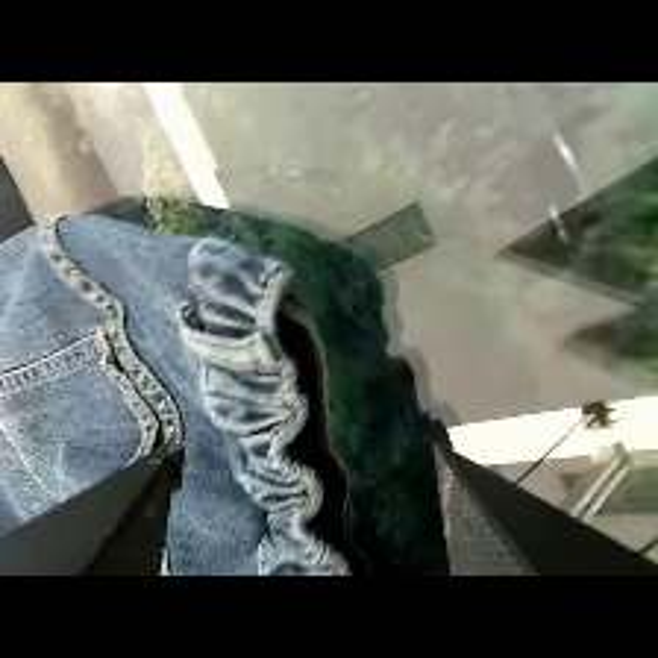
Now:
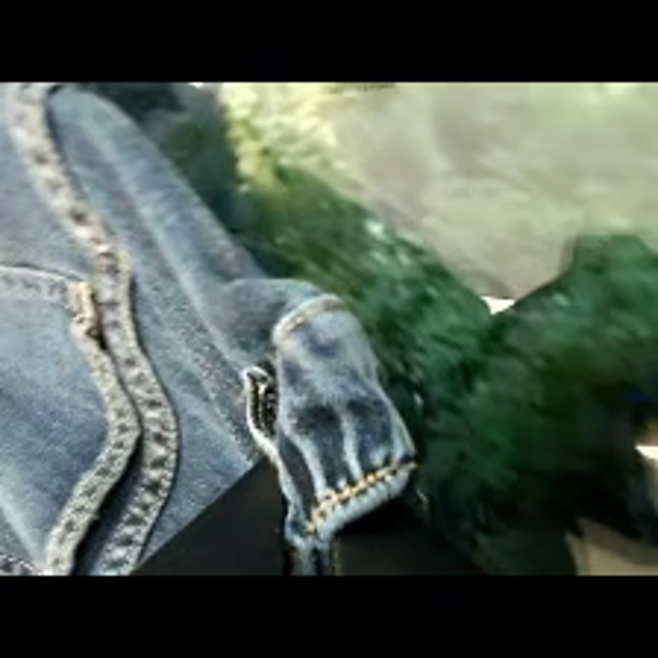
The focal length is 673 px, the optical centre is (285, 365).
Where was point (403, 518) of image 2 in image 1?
on the gripper
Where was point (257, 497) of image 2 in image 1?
on the gripper
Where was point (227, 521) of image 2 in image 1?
on the gripper
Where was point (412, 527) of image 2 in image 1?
on the gripper
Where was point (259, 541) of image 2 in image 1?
on the gripper
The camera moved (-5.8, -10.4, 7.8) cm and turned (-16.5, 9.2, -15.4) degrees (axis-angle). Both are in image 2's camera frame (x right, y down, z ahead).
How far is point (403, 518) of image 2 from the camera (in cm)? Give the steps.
In image 1: it moves with the camera, so can't triangulate
Estimated depth: about 11.5 cm
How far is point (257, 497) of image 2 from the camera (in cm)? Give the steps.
In image 1: it moves with the camera, so can't triangulate
Estimated depth: about 12.8 cm
